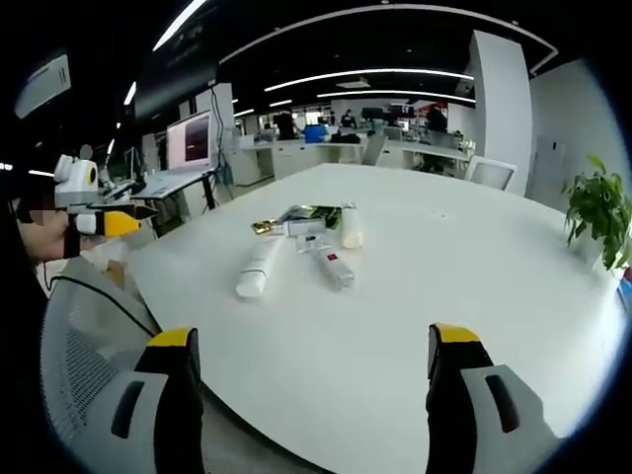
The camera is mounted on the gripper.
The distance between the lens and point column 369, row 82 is 4.8 metres.
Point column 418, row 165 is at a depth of 3.0 metres.
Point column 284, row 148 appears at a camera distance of 2.9 metres.
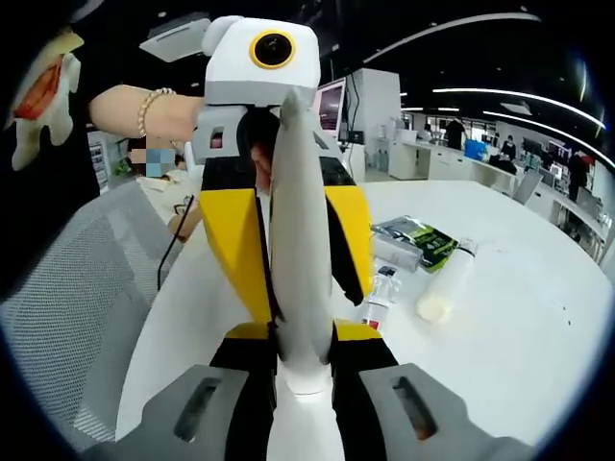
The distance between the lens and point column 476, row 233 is 0.3 metres.
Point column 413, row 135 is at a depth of 3.0 metres.
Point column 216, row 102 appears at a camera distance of 0.1 metres.
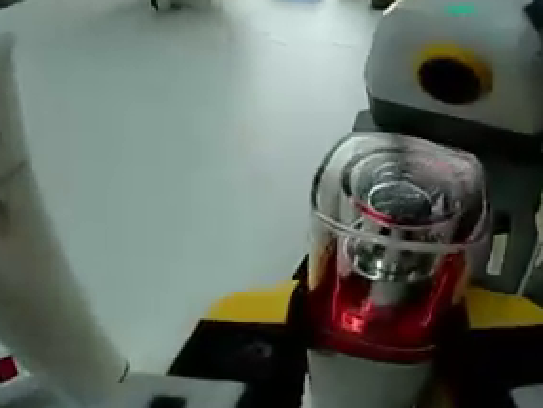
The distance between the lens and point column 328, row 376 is 0.1 metres.
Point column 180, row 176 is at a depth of 0.4 metres.
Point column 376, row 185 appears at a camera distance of 0.1 metres.
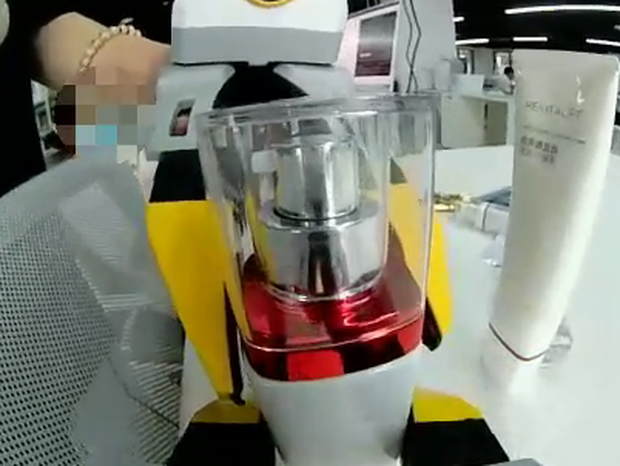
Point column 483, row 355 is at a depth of 0.2 metres.
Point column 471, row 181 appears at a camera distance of 0.5 metres.
